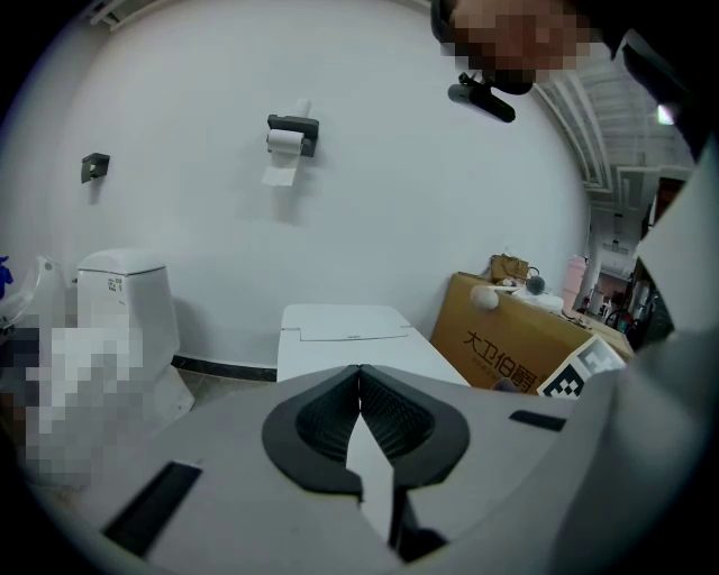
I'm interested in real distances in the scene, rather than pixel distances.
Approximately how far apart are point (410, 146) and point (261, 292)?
33.64 inches

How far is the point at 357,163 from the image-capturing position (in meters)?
0.557

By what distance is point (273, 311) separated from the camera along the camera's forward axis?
660mm

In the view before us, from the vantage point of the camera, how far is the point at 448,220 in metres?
0.712

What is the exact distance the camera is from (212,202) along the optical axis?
0.477 m

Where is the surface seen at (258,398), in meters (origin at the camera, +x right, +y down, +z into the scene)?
(-0.047, 0.053, 0.063)

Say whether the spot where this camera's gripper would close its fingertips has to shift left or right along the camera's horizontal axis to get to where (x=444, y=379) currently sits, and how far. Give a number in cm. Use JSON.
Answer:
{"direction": "right", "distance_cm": 17.8}

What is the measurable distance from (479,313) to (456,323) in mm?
140

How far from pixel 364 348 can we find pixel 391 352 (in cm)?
6.7

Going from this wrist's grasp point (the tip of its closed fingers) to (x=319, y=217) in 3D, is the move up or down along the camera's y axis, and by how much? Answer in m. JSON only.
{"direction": "up", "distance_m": 0.304}

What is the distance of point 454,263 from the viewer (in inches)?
31.19

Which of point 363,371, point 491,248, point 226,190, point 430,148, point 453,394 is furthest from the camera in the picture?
point 491,248

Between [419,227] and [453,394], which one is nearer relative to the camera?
[453,394]

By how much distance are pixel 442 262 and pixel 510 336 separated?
1.447ft

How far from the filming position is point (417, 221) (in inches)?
26.81

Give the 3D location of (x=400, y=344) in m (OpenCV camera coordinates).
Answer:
(0.109, 0.157, 0.432)

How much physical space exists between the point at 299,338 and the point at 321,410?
34.0 centimetres

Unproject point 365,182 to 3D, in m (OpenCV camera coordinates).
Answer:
(0.024, -0.391, 0.587)

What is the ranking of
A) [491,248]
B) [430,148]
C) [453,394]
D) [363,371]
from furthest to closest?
[491,248] → [430,148] → [363,371] → [453,394]

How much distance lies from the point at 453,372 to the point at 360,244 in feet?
1.739

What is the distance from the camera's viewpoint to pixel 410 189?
2.068 ft

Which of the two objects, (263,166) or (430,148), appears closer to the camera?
(263,166)

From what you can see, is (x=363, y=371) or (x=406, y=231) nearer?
(x=363, y=371)

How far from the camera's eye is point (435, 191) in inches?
25.76

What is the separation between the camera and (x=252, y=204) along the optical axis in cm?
52.0

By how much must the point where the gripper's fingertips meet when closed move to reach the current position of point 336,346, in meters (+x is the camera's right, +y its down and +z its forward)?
(-0.061, 0.090, 0.271)

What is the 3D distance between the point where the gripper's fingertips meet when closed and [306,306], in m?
0.461
